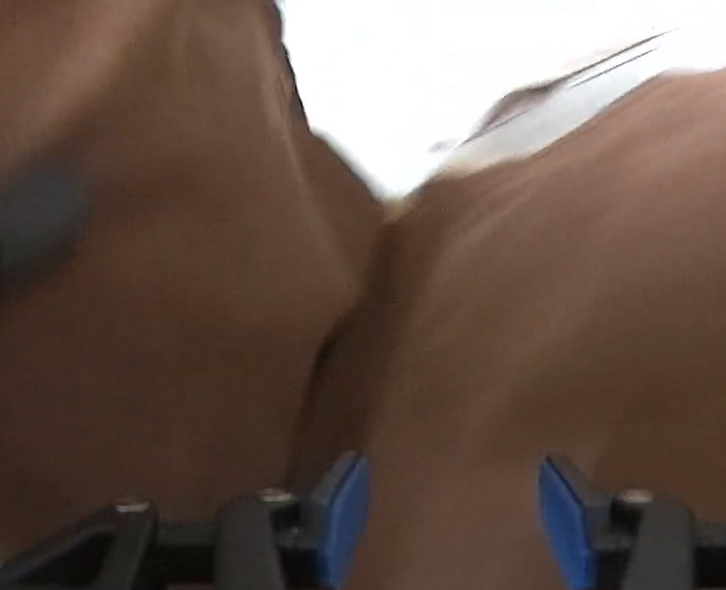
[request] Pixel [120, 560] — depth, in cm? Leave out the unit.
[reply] 7.6
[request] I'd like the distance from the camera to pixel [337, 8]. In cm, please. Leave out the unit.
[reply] 196.9
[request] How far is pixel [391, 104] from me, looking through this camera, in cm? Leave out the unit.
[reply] 118.9
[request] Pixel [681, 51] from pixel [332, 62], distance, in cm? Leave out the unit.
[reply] 172.5
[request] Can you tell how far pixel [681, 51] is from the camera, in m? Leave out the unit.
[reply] 0.495
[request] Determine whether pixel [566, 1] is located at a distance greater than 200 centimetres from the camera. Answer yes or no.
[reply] no
